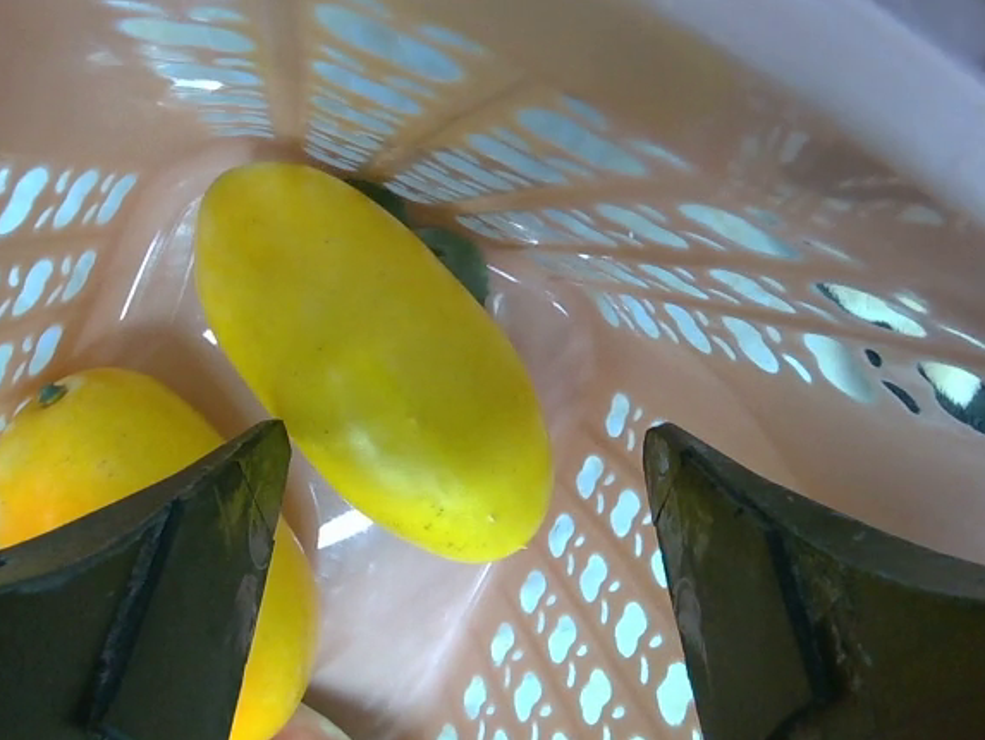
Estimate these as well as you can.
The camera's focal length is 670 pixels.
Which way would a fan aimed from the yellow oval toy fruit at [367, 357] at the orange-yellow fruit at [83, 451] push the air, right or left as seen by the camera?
Left
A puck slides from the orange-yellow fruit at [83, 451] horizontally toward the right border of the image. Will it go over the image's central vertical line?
Yes
